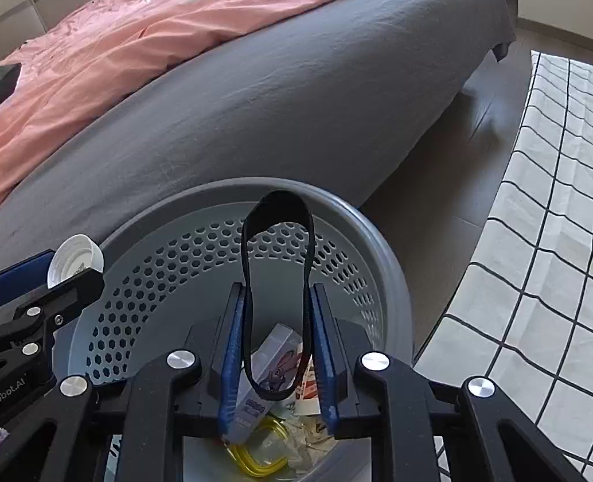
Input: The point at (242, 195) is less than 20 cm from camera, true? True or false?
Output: False
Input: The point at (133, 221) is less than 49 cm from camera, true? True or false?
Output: True
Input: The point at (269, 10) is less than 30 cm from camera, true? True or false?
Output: False
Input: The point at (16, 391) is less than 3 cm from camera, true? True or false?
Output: False
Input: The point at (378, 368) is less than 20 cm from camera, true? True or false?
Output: True
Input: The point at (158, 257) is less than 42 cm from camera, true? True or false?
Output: True
